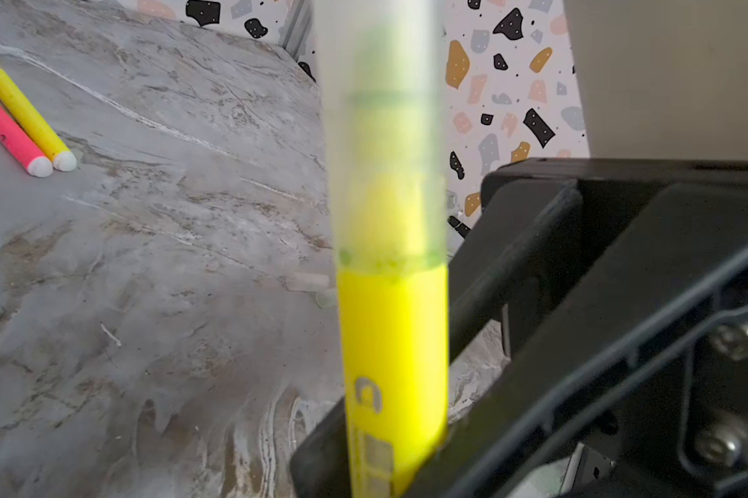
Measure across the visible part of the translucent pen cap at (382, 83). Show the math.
Real size: about 1.4 cm
Edge pixels: (320, 86), (440, 82)
Size in the image = sqrt((440 - 320)^2 + (86 - 82)^2) = 120 px
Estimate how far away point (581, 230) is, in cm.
10.3
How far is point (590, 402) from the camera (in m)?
0.066
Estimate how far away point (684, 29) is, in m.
0.083
